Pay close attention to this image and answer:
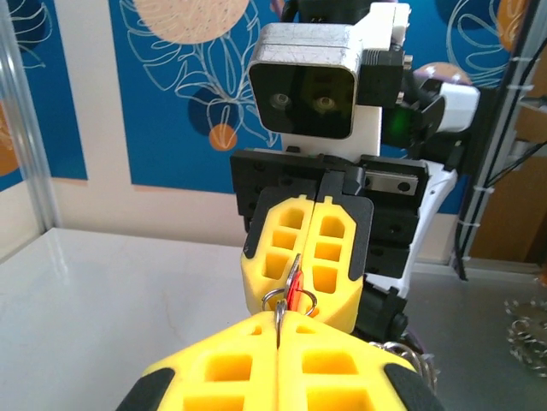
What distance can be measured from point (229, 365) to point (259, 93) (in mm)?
104

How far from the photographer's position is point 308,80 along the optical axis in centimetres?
12.6

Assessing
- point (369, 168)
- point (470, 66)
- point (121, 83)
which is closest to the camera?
point (369, 168)

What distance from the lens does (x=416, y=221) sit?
0.172 metres

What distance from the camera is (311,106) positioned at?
0.453 ft

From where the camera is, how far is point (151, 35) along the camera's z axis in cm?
67.4

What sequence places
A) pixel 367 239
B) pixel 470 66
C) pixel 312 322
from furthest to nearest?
pixel 470 66, pixel 367 239, pixel 312 322

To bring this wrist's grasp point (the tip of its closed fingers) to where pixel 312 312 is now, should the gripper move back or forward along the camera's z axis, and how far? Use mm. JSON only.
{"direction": "forward", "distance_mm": 33}

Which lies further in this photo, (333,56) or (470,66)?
(470,66)

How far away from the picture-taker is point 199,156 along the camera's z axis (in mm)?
768

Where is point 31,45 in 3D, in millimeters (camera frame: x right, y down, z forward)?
(-518, -339, 710)

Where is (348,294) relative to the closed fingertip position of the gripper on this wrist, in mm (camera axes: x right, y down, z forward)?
(27, -1, 36)

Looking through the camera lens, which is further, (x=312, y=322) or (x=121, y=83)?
(x=121, y=83)

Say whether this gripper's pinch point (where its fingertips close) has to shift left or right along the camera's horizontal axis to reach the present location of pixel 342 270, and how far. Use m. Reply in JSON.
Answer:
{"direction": "right", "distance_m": 0.026}

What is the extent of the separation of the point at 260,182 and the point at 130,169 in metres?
0.713

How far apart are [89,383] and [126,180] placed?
18.54 inches

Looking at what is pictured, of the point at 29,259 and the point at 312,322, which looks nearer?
the point at 312,322

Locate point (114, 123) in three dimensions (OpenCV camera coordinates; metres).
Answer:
(-0.362, -0.185, 0.761)

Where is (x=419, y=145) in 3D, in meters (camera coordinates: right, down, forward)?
(0.116, -0.048, 0.268)

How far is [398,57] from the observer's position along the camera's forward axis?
0.123m

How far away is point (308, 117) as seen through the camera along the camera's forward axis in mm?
144

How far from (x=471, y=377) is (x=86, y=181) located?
89.6 cm

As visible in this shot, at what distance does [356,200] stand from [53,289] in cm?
70.6

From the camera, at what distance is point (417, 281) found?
0.736m

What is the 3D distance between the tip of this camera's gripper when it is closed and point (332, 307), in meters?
0.039

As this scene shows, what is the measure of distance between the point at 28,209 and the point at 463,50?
102.7 centimetres

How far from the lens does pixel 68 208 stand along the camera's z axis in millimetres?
868
